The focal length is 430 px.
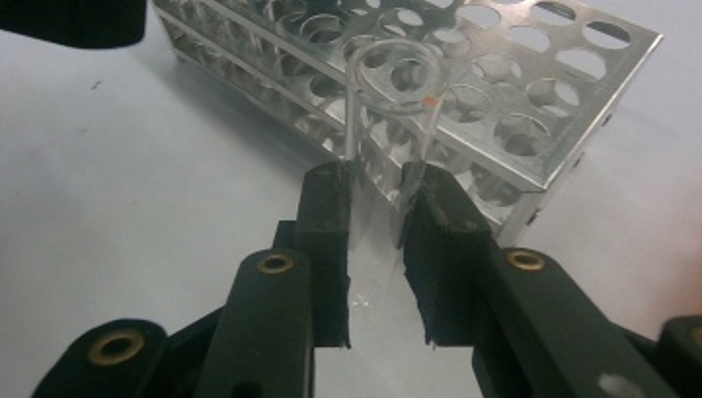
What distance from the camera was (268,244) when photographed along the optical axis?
0.206m

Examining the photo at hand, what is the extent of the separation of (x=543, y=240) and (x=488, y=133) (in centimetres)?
8.6

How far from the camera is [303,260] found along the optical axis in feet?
0.246

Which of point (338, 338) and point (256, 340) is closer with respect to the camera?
point (256, 340)

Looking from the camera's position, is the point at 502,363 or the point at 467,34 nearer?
the point at 502,363

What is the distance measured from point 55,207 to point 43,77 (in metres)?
0.113

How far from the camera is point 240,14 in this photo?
192 millimetres

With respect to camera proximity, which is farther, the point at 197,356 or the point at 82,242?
the point at 82,242

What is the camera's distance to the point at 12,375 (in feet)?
0.574

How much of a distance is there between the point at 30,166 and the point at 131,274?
10.1 cm

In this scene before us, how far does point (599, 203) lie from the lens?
8.47 inches

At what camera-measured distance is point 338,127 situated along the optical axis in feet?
0.653

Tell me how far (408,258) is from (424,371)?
3.79 inches

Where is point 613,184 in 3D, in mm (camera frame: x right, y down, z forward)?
(136, -8, 221)

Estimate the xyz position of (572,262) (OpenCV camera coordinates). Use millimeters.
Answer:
(103, 30, 198)

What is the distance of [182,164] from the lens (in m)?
0.235

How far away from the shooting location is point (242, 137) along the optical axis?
0.245 meters
